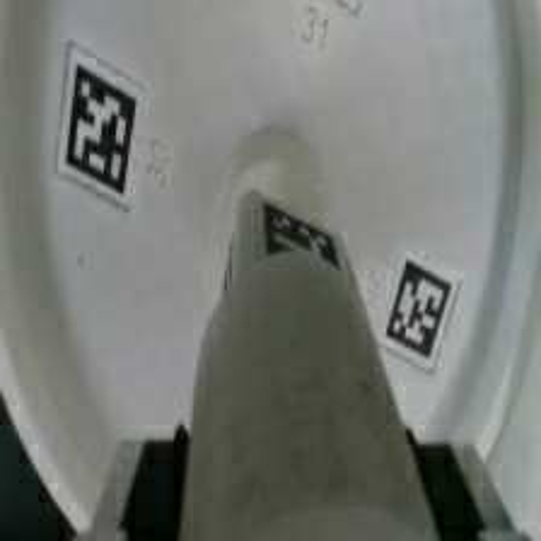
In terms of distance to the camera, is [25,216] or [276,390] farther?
[25,216]

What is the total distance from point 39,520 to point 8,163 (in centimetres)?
9.5

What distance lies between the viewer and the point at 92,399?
15.2 centimetres

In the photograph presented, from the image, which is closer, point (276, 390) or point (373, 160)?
point (276, 390)

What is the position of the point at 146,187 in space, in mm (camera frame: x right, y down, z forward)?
(-46, -16, 137)

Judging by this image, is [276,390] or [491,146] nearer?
[276,390]

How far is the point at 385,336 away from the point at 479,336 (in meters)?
0.039

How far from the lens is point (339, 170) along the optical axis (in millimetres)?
140

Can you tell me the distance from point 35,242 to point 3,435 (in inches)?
2.32

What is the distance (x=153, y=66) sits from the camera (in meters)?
0.129

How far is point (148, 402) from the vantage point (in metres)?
0.155

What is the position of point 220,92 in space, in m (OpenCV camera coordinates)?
(-0.019, -0.034, 0.132)

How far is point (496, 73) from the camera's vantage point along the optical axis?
13.6cm

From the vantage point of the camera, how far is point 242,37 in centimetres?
12.9

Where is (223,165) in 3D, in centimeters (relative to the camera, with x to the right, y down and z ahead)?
(-1.8, -2.0, 13.7)

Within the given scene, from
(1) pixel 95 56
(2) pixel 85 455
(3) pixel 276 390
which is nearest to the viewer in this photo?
(3) pixel 276 390

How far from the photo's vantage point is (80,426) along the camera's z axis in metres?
0.152

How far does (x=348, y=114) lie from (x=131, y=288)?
0.088 meters

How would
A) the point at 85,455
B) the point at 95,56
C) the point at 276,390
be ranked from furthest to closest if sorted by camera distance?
the point at 85,455
the point at 95,56
the point at 276,390

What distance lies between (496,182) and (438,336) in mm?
40

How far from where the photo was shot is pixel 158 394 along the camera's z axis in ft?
0.507

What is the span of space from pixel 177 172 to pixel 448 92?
9.8 cm

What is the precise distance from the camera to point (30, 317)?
0.458ft
